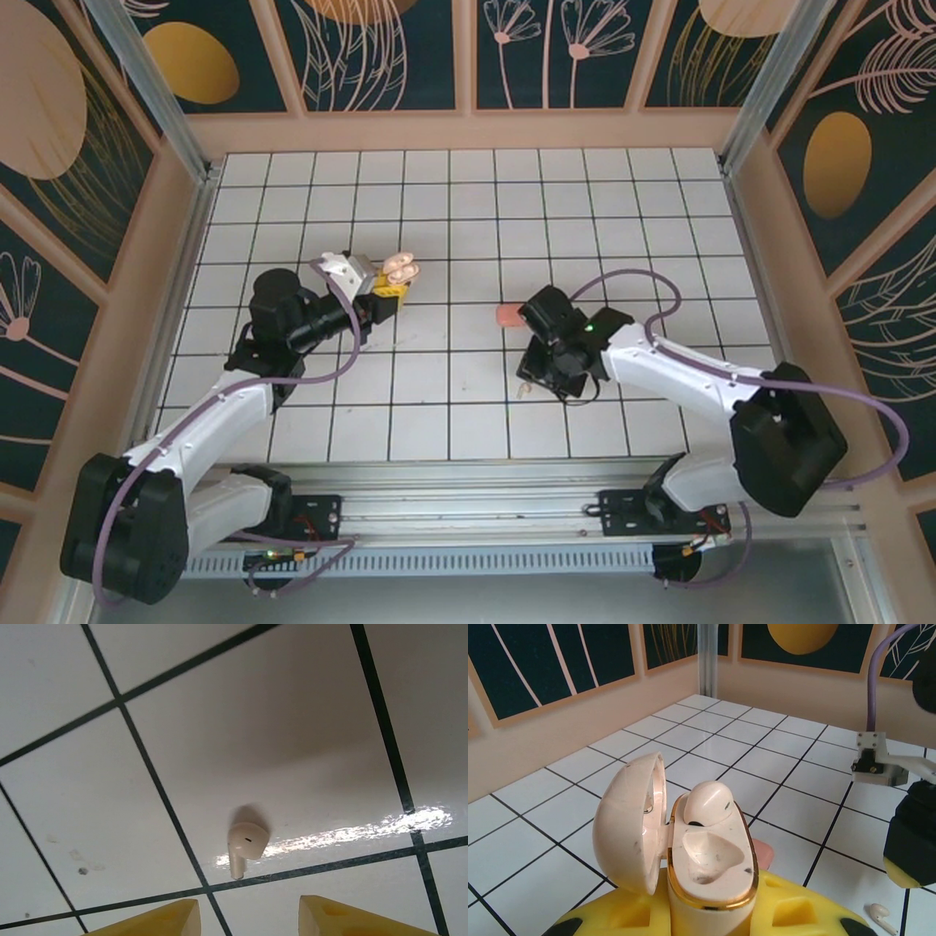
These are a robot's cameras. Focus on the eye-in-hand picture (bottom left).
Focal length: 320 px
the loose earbud at (245, 840) separation from fingertips ... 4.7 centimetres
